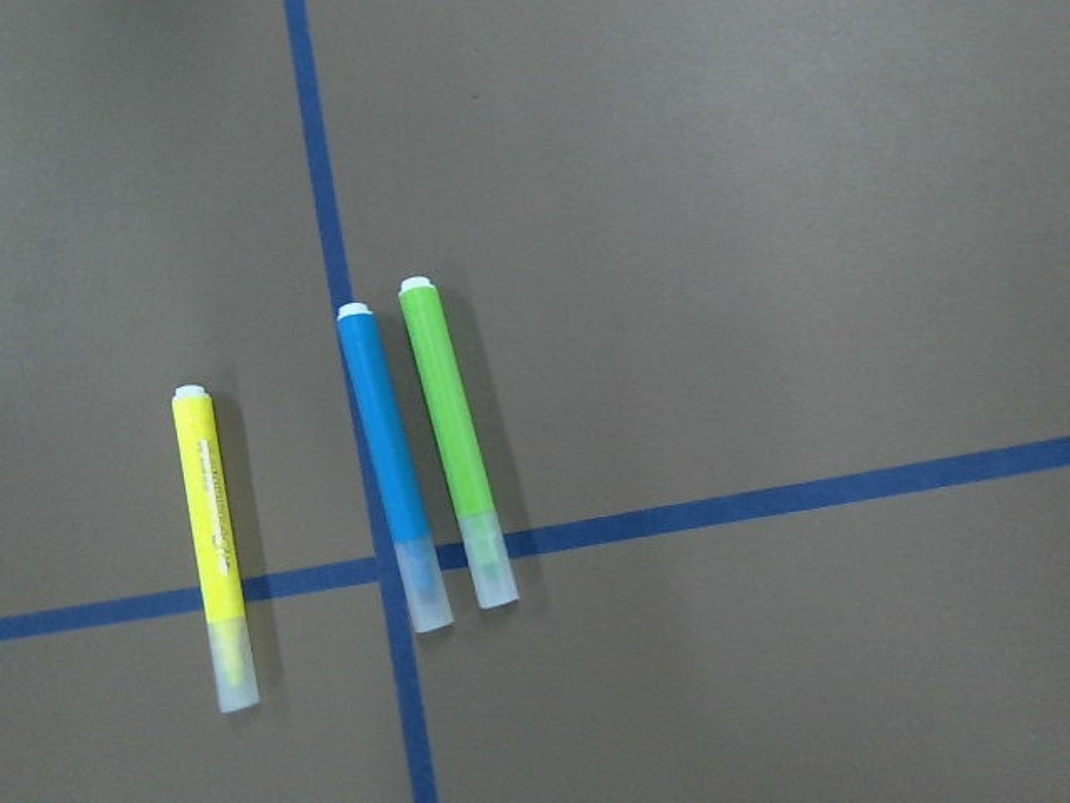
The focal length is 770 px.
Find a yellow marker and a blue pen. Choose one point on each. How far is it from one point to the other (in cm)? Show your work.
Yellow marker: at (191, 405), depth ~ 32.1 cm
Blue pen: at (358, 330), depth ~ 30.8 cm
Difference in the image plane ~ 7.9 cm
Depth difference = 32.1 - 30.8 = 1.3 cm
Total distance = sqrt(difference in the image plane**2 + depth difference**2) = sqrt(7.9**2 + 1.3**2) = 8.0 cm
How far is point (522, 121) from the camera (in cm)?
31.9
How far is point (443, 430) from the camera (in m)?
0.30
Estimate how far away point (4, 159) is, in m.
0.37
